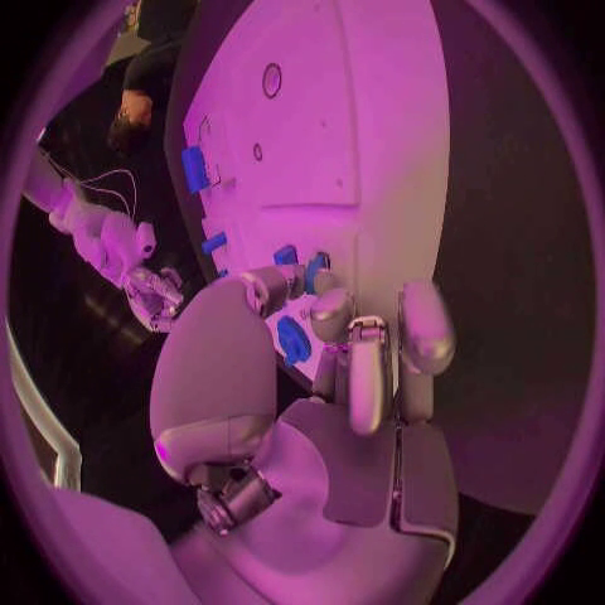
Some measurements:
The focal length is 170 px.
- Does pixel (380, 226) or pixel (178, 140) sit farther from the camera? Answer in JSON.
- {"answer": "pixel (178, 140)"}
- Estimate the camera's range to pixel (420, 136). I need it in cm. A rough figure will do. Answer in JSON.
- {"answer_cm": 7}
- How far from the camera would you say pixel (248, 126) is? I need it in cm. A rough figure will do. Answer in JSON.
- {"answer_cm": 13}
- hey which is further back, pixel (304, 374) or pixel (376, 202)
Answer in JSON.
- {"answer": "pixel (304, 374)"}
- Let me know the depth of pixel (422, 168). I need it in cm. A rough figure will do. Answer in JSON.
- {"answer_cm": 8}
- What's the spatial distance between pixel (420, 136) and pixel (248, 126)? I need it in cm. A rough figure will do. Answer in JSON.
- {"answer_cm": 15}
